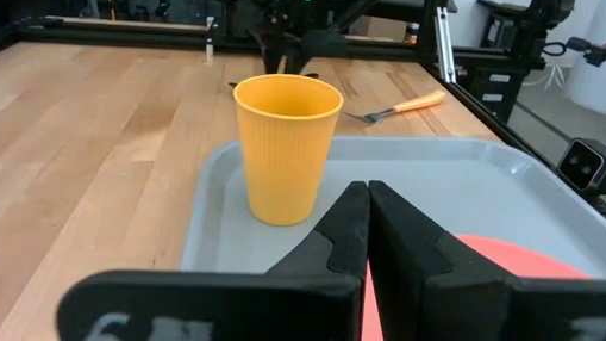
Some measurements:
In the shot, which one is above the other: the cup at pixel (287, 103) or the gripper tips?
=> In the shot, the cup at pixel (287, 103) is above the gripper tips.
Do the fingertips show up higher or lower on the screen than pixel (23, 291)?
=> The fingertips are higher in the image.
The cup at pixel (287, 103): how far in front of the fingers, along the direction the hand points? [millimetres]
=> Approx. 217 mm.
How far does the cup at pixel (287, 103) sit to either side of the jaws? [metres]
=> For the cup at pixel (287, 103): 0.05 m to the left.
